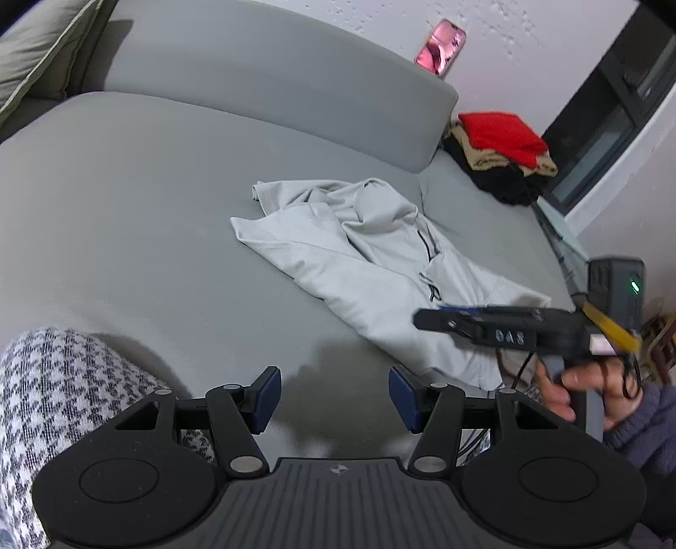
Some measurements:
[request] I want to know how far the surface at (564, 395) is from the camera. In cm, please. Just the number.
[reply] 21
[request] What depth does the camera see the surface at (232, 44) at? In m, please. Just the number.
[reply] 0.46
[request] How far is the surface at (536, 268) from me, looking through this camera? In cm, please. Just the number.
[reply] 49
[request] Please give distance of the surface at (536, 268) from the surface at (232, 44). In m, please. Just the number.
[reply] 0.74
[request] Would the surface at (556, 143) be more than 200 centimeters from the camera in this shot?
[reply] no
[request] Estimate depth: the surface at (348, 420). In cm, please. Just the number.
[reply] 23
